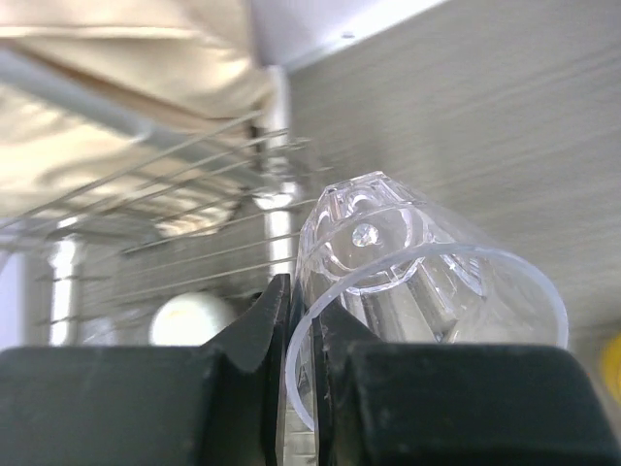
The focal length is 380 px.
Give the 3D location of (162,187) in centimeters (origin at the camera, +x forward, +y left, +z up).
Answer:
(40.9, 15.4, 5.3)

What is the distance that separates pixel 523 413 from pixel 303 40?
0.587m

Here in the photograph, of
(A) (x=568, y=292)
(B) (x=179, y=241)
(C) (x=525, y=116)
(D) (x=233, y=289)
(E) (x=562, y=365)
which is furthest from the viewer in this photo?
(B) (x=179, y=241)

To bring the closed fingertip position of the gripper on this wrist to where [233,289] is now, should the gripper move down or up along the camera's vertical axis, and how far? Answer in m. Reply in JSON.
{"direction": "down", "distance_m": 0.059}

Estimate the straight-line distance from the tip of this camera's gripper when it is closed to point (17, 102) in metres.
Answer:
0.272

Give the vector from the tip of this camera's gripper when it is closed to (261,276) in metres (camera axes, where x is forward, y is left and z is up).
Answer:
(0.391, 0.060, -0.037)

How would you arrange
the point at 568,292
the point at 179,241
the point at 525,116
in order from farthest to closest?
the point at 179,241 > the point at 525,116 > the point at 568,292

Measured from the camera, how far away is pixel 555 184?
392 millimetres

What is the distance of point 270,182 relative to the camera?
480mm

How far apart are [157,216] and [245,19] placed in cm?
26.3

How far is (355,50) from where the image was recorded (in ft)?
1.686

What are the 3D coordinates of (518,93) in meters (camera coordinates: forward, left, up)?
(0.417, -0.236, 0.159)

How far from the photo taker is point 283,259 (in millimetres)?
503

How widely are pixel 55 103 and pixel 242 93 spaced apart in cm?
19.7

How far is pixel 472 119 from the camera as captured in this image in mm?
437

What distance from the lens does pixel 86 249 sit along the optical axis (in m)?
0.726

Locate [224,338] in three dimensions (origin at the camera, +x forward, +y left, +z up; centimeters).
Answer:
(8.5, 1.8, -2.2)

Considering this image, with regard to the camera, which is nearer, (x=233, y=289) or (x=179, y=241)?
(x=233, y=289)

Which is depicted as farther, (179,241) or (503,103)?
(179,241)

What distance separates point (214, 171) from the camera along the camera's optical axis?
1.301 ft

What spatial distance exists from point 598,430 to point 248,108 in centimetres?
45.0

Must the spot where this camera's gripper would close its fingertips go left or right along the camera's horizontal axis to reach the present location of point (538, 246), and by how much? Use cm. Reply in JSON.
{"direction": "right", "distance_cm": 24.4}

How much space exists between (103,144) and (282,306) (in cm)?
29.7

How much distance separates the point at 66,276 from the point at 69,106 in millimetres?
565

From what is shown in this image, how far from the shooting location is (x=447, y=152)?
445 millimetres

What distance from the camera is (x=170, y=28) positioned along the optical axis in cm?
29.8

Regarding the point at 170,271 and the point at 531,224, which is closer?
the point at 531,224
